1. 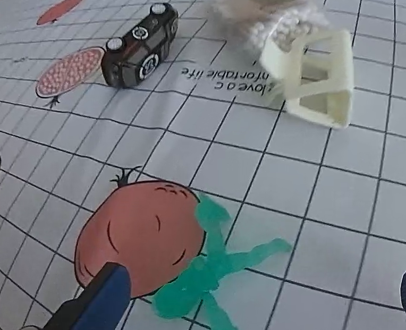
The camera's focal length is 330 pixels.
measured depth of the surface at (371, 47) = 18.8 centimetres
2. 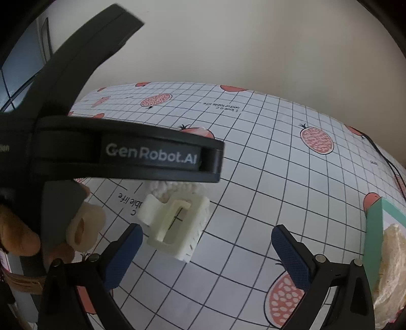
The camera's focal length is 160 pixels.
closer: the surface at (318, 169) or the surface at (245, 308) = the surface at (245, 308)
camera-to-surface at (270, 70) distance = 29.7 centimetres
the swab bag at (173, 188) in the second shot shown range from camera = 13.1 centimetres
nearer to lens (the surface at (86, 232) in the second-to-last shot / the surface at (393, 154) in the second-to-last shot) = the surface at (393, 154) in the second-to-last shot
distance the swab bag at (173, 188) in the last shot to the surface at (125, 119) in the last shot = 22.7 centimetres
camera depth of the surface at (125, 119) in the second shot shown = 26.6 centimetres
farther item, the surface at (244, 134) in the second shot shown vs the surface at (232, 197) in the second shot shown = the surface at (244, 134) in the second shot shown
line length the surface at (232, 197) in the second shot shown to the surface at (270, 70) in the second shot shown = 35.3 centimetres
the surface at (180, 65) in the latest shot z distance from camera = 38.9 centimetres
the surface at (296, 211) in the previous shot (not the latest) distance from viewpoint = 14.0 centimetres
